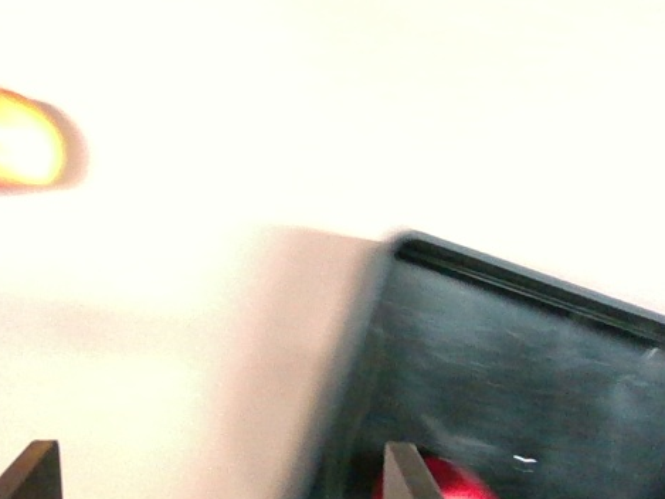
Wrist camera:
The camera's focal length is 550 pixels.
- Tell me the sideways distance I'd have to cover to line up with the box at column 536, row 357. Give it in cm. Leave out the unit. Use signs: + is right.
= 19.6
- Suppose you drive the end effector forward by 8.4 centimetres. Would you still come up short of the box at column 536, row 357? Yes or no?
= Yes
